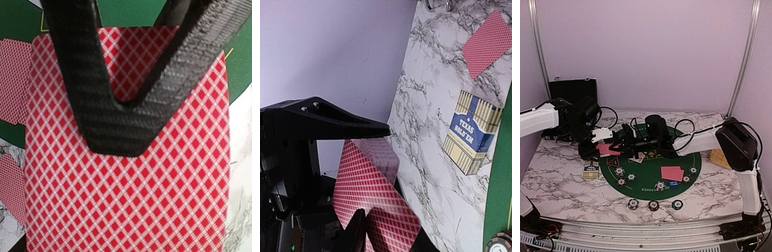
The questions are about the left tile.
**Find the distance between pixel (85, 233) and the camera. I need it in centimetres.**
6.3 cm

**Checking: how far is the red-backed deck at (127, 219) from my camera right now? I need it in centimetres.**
6.1 cm

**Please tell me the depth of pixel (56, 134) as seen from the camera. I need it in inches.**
2.4 in

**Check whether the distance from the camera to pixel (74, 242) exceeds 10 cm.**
no

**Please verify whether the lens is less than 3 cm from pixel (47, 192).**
no

